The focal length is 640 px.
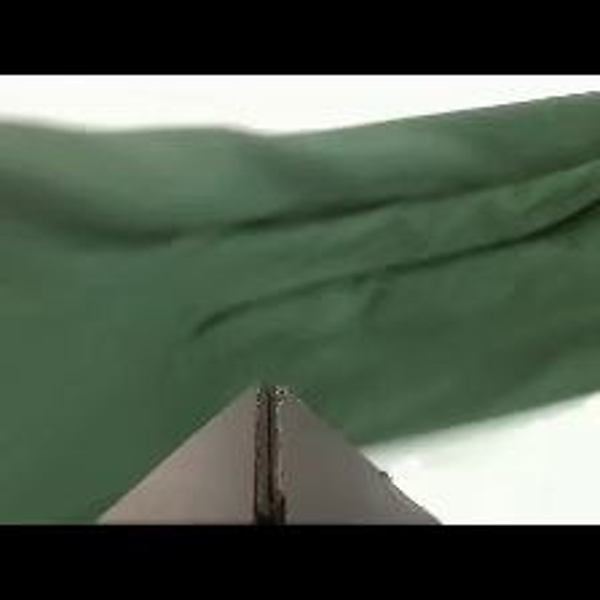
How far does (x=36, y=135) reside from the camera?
276 mm

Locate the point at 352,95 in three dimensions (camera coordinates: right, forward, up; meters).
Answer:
(0.045, 0.398, 0.133)

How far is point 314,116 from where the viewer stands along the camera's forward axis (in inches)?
14.97

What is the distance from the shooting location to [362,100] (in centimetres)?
40.4

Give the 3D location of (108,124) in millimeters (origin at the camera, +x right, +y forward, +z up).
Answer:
(-81, 304, 88)

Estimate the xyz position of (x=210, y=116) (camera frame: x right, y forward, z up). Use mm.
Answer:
(-36, 339, 102)

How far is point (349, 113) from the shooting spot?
15.63 inches

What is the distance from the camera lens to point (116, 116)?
1.009 feet

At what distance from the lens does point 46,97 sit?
0.947 ft

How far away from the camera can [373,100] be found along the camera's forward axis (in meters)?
0.409

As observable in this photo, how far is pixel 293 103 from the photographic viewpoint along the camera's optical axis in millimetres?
371

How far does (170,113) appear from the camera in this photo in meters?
0.324
